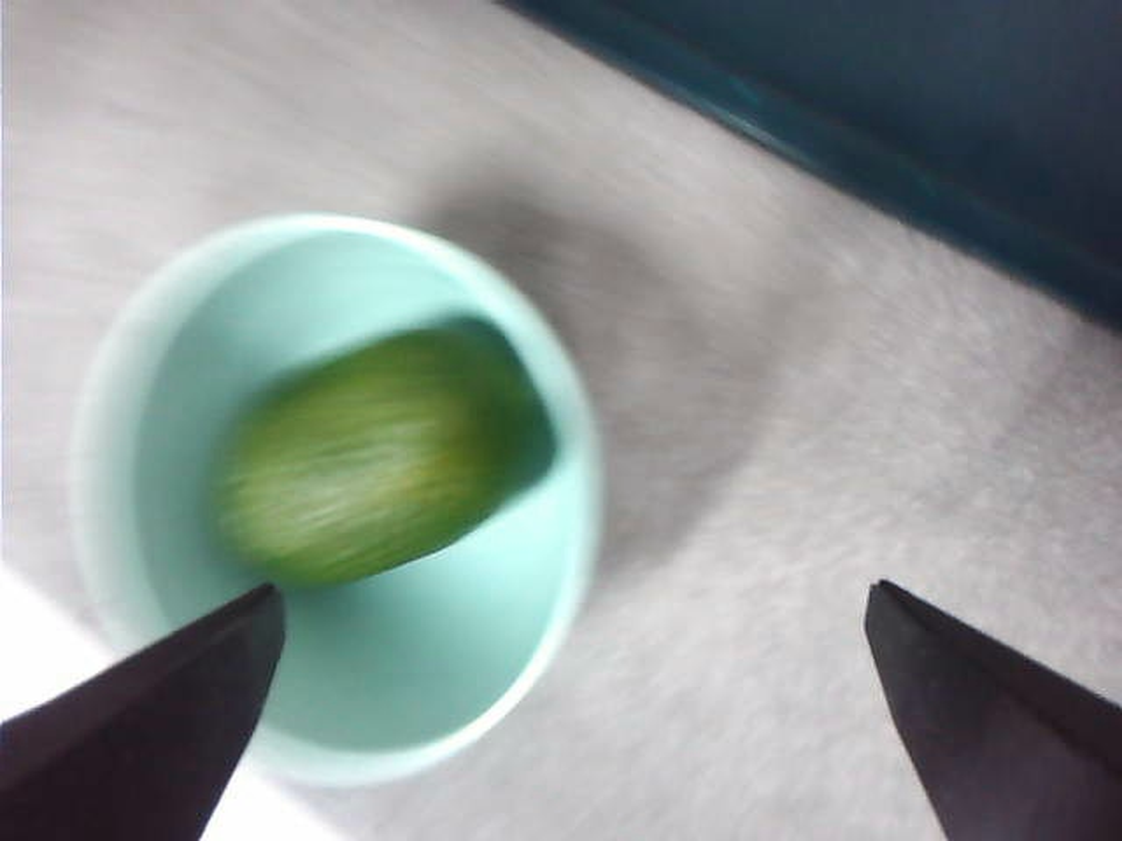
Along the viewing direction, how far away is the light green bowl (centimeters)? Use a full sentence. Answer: The distance from the camera to the light green bowl is 19.8 cm.
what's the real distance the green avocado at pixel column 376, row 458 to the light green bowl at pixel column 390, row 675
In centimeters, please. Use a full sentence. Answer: The green avocado at pixel column 376, row 458 and the light green bowl at pixel column 390, row 675 sit about 6.0 cm from each other.
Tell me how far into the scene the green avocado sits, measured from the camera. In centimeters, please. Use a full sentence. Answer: The camera is separated from the green avocado by 17.5 cm.
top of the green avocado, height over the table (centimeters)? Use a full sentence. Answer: Measured up from the table, the highest point of the green avocado is at 5.6 cm.
